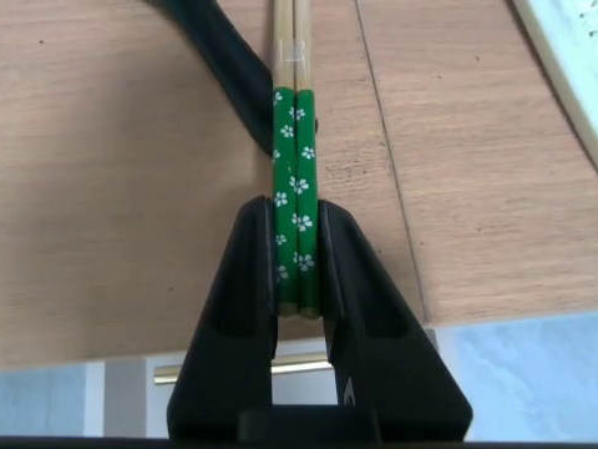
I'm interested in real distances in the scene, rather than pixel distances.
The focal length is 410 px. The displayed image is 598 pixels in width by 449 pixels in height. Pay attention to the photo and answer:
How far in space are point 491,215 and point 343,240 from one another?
0.084 m

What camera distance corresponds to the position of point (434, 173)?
17.2 cm

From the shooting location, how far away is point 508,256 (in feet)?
0.535

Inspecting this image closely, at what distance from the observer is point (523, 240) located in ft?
0.542

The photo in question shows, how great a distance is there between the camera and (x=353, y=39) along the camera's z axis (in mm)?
192

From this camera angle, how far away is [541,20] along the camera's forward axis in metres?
0.184

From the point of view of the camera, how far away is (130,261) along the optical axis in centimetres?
15.1

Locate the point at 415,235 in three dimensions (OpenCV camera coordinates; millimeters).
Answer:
(44, 4, 162)

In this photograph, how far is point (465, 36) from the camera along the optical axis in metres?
0.196

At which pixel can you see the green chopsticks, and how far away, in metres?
(298, 162), 0.130 metres

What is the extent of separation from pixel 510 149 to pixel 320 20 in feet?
0.332

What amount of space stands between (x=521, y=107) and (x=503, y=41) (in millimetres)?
35

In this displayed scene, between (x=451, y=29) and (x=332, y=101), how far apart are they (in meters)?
0.071

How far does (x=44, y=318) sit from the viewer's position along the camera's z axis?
0.469ft

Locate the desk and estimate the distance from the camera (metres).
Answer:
(54, 187), 0.160 metres

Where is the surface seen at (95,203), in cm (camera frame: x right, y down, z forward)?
(-8.2, -0.8, 15.8)
